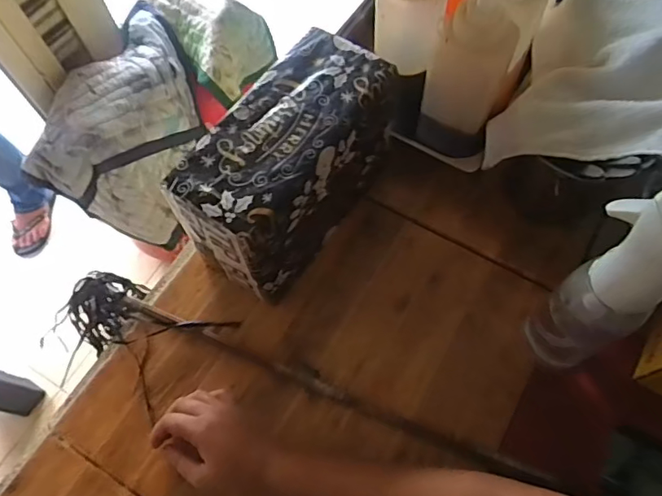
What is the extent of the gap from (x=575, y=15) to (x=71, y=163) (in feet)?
3.17

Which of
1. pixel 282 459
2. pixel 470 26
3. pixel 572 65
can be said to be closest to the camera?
pixel 282 459

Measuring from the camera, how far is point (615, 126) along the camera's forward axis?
0.47 metres

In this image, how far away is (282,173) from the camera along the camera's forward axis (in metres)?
0.45

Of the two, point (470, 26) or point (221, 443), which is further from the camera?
point (470, 26)

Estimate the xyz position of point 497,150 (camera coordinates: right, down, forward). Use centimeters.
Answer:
(18.4, -10.7, 55.3)

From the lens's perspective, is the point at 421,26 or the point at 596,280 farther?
the point at 421,26

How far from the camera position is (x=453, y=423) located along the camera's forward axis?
1.726 ft

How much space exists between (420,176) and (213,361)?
0.36 metres

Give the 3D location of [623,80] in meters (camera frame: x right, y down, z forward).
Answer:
(0.328, -0.188, 0.556)

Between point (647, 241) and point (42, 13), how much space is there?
122.8cm

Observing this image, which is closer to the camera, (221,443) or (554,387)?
(221,443)

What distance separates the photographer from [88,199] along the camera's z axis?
1.19 meters

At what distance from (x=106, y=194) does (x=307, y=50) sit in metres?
0.83

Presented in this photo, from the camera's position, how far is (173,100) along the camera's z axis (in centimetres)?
116.2

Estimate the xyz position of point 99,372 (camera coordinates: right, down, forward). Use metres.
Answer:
(-0.248, 0.134, 0.558)

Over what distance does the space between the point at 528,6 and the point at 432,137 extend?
17.9 centimetres

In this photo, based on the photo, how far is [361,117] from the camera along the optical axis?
1.589 ft

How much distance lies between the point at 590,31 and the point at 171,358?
602mm

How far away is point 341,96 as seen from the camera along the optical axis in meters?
0.48

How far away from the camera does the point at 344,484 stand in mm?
435

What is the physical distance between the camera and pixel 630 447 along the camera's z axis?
1.853 feet

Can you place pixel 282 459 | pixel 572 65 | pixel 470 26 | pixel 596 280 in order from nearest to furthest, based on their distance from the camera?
pixel 596 280
pixel 282 459
pixel 470 26
pixel 572 65
